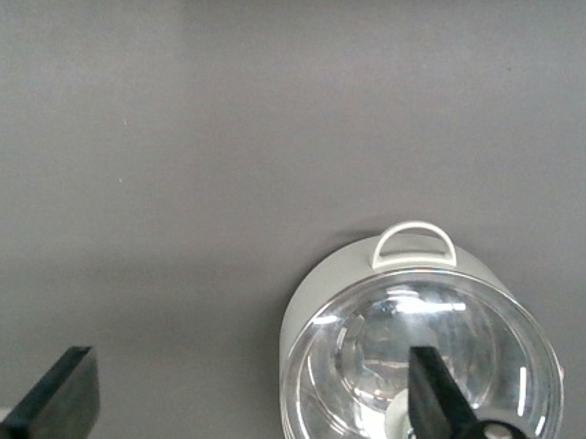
Tell me if the white pot located at <315, 320> is nearer to the camera than 1.1 meters. -> Yep
What distance is pixel <527, 92> from the camera at? Roughly is fine. Tell me briefly. -> Roughly 0.54 meters.
Checking: how far is pixel <300, 416> from my camera right now? Roughly is fine. Tell me briefly. -> 0.47 meters, roughly.
What is the true 3D distance from the white pot located at <315, 320> to pixel <178, 0>? Roughly is fine. Tell me briefly. -> Around 0.34 meters.
What distance separates pixel <304, 29> from pixel <17, 304>? Roughly is fine. Tell me briefly. -> roughly 0.43 meters
Pixel <300, 416> to pixel <297, 70>, how far? Roughly is fine. Tell me briefly. -> 0.33 meters or so.
Find the distance between pixel <297, 70> and the camera. Roughly is fine. Tell me briefly. -> Looks like 0.54 meters.
